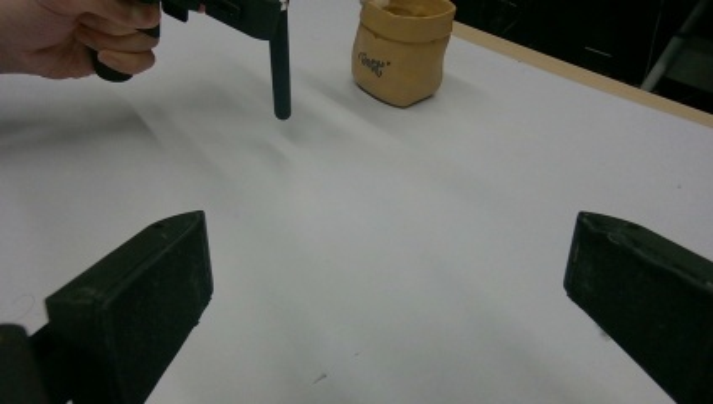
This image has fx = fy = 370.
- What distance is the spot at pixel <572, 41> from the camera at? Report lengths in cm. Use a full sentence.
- In camera coordinates, the spot at pixel <572, 41> has a depth of 166.5 centimetres.
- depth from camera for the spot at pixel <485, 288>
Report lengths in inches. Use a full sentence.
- In camera coordinates, the spot at pixel <485, 288> has a depth of 7.7 inches.
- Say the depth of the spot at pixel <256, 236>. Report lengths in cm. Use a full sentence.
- The spot at pixel <256, 236> is at a depth of 21.4 centimetres.
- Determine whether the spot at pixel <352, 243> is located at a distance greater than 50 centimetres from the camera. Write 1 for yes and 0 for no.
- 0
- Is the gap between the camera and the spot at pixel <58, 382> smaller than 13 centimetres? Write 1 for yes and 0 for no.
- 1
